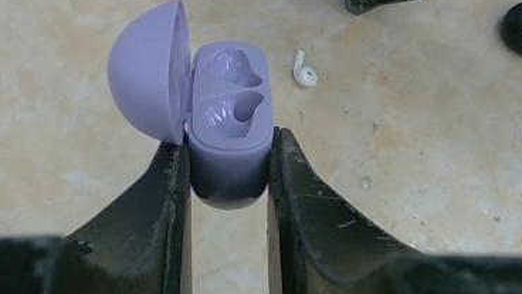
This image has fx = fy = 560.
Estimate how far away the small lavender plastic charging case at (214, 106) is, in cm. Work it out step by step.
Physical size ≈ 4.5 cm
Opposite edges: (135, 21), (267, 164)
Size in pixels = √((267 - 135)² + (164 - 21)²) = 195 px
Distance = focal length × physical size / size in pixels = 560 × 4.5 / 195 = 12.9 cm
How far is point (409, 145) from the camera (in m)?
0.40
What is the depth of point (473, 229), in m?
0.37
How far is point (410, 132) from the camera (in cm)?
40.5
